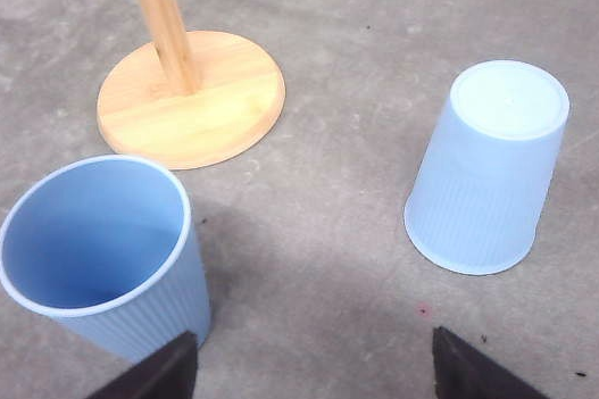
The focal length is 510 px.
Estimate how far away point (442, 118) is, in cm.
27.0
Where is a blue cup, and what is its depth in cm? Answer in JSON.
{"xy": [98, 256], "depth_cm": 28.2}
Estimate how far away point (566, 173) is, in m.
0.360
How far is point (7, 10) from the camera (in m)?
0.511
